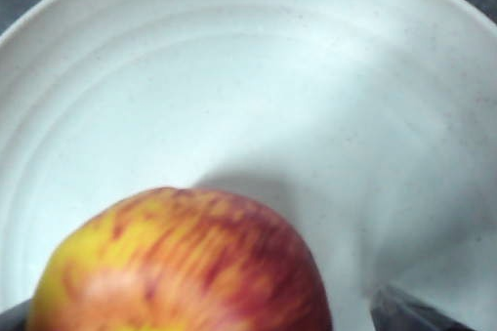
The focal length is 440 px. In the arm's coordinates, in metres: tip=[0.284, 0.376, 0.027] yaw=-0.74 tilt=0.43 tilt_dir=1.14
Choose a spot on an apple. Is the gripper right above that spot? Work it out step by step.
Apple: pixel (183, 316)
Spot straight below the gripper: (224, 292)
Error right in the picture ≈ 0.000 m
Error up in the picture ≈ 0.004 m
Picture right, in the arm's axes = (cos(yaw), sin(yaw)) = (cos(-0.74), sin(-0.74)) = (0.738, -0.674)
Picture up, in the arm's axes = (-sin(yaw), cos(yaw)) = (0.674, 0.738)
Move = error right × picture right + error up × picture up = 0.000 × (0.738, -0.674) + 0.004 × (0.674, 0.738) = (0.003, 0.003) m
Target = tip + move = (0.284, 0.376) + (0.003, 0.003) = (0.287, 0.379) m
Distance to move = √(0.003² + 0.003²) = 0.004 m
Lined up (within 0.02 m)? 0.004 < 0.02, so yes
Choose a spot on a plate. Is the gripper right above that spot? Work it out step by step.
Plate: pixel (196, 92)
Spot straight below the gripper: (224, 292)
Error right in the picture ≈ -0.011 m
Error up in the picture ≈ 0.063 m
Picture right, in the arm's axes = (cos(yaw), sin(yaw)) = (cos(-0.74), sin(-0.74)) = (0.738, -0.674)
Picture up, in the arm's axes = (-sin(yaw), cos(yaw)) = (0.674, 0.738)
Move = error right × picture right + error up × picture up = -0.011 × (0.738, -0.674) + 0.063 × (0.674, 0.738) = (0.034, 0.054) m
Target = tip + move = (0.284, 0.376) + (0.034, 0.054) = (0.318, 0.430) m
Distance to move = √(0.034² + 0.054²) = 0.064 m
Lined up (within 0.02 m)? 0.064 ≥ 0.02, so no
